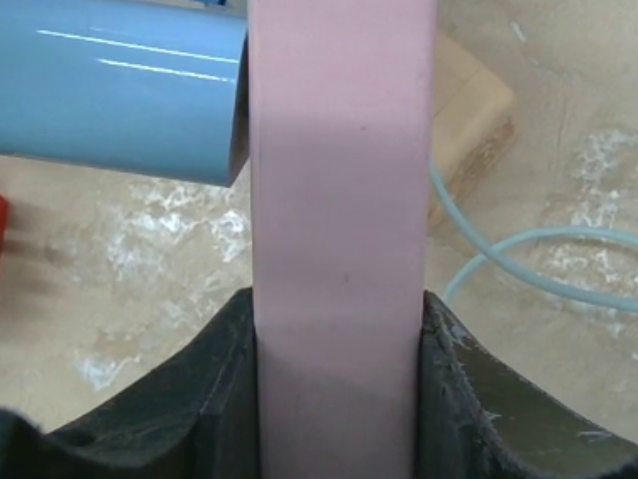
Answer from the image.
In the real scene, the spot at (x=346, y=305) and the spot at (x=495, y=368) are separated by 1 inch, point to point.
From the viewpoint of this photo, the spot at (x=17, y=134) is 4 inches away.
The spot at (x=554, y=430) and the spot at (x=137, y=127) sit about 3 inches from each other.
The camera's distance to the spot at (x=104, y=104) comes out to 4 inches.
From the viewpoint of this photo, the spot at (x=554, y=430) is 3 inches away.
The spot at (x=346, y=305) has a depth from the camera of 5 inches.
